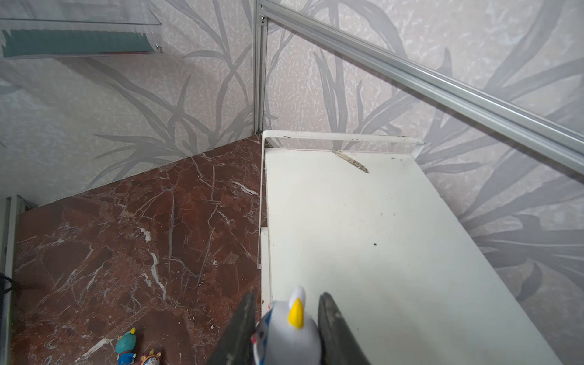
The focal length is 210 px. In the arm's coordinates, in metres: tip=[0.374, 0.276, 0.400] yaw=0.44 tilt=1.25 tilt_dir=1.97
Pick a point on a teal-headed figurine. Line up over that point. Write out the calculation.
Teal-headed figurine: pixel (126, 344)
Spot straight below the gripper: (282, 301)
Error right in the image: about -0.228 m
Error up in the image: about 0.040 m, ignoring height (the point only appears below the landing spot because of the viewpoint)
Image right, in the arm's axes = (cos(yaw), sin(yaw)) = (cos(0.44), sin(0.44)) = (0.905, 0.426)
Image up, in the arm's axes = (-sin(yaw), cos(yaw)) = (-0.426, 0.905)
Move = error right * image right + error up * image up = -0.228 * (0.905, 0.426) + 0.040 * (-0.426, 0.905) = (-0.223, -0.061) m
New position = tip + move = (0.374, 0.276) + (-0.223, -0.061) = (0.151, 0.215) m
Distance to move = sqrt((-0.223)^2 + (-0.061)^2) = 0.231 m
Lined up before the move (within 0.02 m)? 0.231 >= 0.02, so no
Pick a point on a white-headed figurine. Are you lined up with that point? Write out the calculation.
White-headed figurine: pixel (289, 335)
Spot straight below the gripper: (282, 301)
Error right in the image: about 0.003 m
Error up in the image: about -0.012 m
Image right, in the arm's axes = (cos(yaw), sin(yaw)) = (cos(0.44), sin(0.44)) = (0.905, 0.426)
Image up, in the arm's axes = (-sin(yaw), cos(yaw)) = (-0.426, 0.905)
Move = error right * image right + error up * image up = 0.003 * (0.905, 0.426) + (-0.012) * (-0.426, 0.905) = (0.008, -0.010) m
New position = tip + move = (0.374, 0.276) + (0.008, -0.010) = (0.382, 0.266) m
Distance to move = sqrt(0.008^2 + (-0.010)^2) = 0.013 m
Lined up (within 0.02 m)? 0.013 < 0.02, so yes
